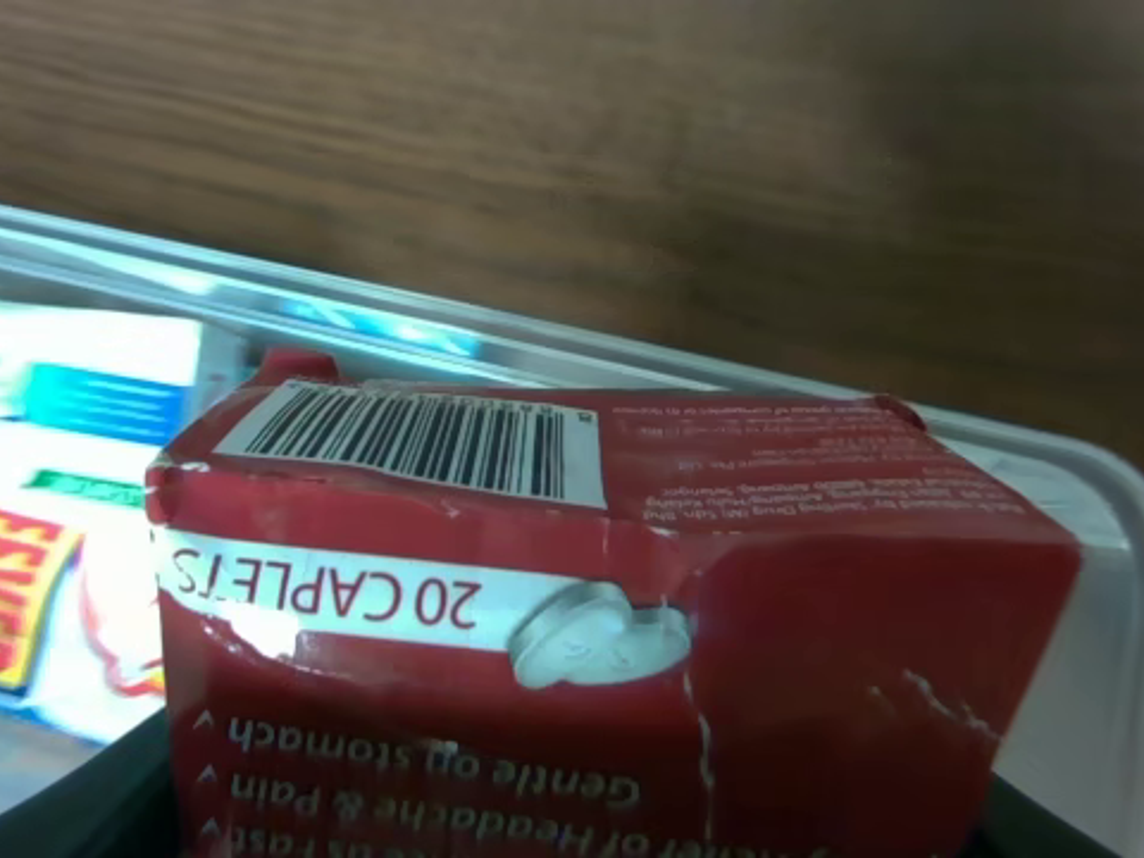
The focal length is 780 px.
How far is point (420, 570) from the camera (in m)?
0.055
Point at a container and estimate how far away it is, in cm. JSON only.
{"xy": [1083, 761], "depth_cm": 20.5}
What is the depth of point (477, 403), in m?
0.073
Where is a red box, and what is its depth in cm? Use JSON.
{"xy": [606, 623], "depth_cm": 5.5}
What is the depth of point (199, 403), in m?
0.173
